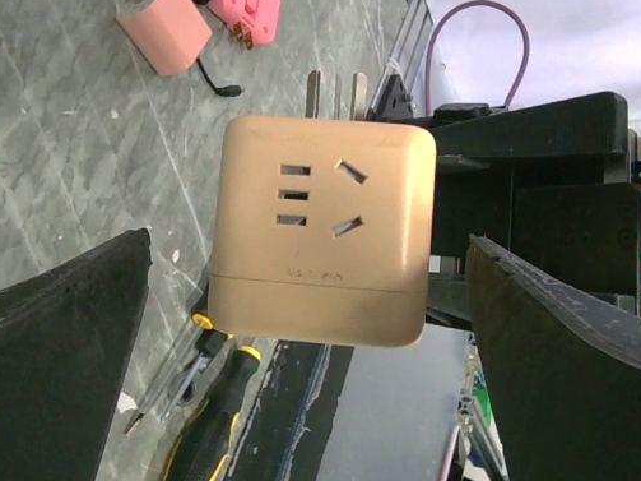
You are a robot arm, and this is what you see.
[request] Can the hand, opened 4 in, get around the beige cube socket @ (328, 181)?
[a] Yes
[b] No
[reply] [a] Yes
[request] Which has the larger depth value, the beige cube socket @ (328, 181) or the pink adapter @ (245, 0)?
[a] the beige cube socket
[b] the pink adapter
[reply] [b] the pink adapter
